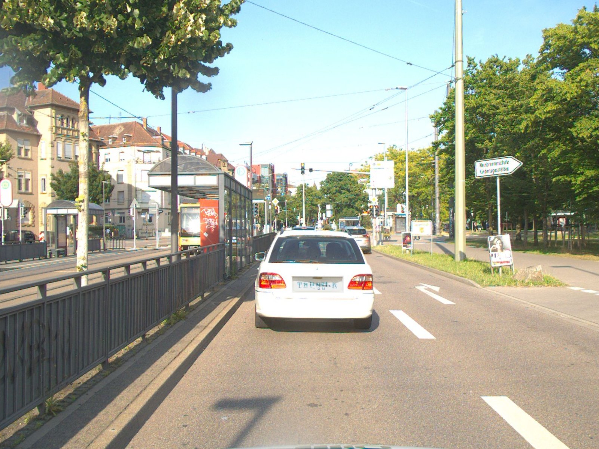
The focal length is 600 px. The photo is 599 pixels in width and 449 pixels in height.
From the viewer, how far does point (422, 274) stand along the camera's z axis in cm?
2110

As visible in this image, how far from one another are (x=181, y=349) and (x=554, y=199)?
1118 inches

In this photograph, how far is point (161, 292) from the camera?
26.7 feet

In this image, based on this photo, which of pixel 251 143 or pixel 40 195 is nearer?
pixel 251 143

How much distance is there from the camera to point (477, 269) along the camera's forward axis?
20408 mm

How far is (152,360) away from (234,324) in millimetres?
3392

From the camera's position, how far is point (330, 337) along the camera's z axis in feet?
27.9

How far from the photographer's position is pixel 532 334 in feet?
29.3

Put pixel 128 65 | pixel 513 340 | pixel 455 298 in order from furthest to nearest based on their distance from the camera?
pixel 455 298
pixel 513 340
pixel 128 65

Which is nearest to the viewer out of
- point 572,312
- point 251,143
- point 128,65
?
point 128,65

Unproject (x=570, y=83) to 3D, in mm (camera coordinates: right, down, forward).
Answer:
(9271, -4605, 20492)

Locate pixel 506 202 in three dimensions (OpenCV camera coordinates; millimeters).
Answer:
(11744, -1197, 34107)

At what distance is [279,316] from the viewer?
26.7 ft

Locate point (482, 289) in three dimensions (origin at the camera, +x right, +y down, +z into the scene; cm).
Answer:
(481, 163, 1579)

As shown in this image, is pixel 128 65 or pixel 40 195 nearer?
pixel 128 65

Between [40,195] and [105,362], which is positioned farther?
[40,195]

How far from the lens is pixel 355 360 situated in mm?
7120

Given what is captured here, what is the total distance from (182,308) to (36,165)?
7111 centimetres

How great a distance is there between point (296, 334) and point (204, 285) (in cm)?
351

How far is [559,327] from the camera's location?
9.66 meters

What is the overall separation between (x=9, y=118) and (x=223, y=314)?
70.6m

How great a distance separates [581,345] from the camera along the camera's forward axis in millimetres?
8008

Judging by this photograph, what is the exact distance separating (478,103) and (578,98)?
40.4 feet
